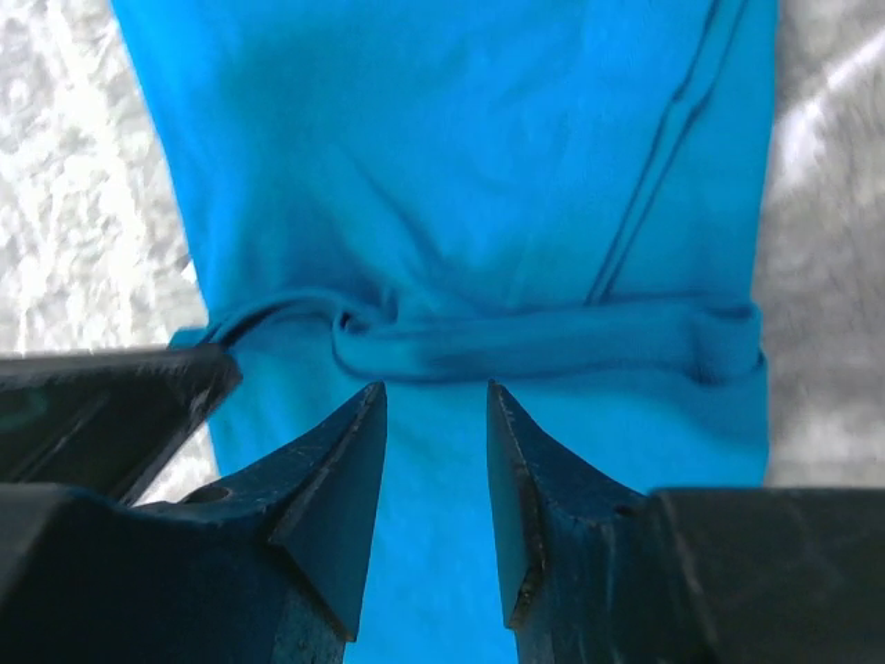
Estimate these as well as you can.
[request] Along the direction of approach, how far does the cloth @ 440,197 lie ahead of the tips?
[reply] 6.0 centimetres
